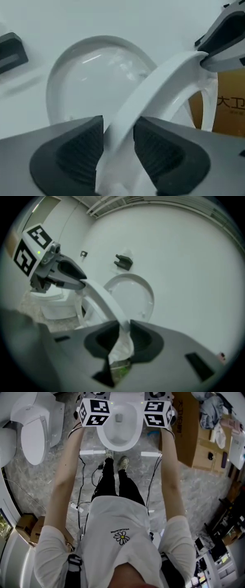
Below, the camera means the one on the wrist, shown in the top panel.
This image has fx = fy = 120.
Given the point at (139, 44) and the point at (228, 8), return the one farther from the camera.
the point at (139, 44)
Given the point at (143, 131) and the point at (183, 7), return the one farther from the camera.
the point at (183, 7)
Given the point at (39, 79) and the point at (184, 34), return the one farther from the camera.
the point at (184, 34)
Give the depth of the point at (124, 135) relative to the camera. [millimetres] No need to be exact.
about 104 mm
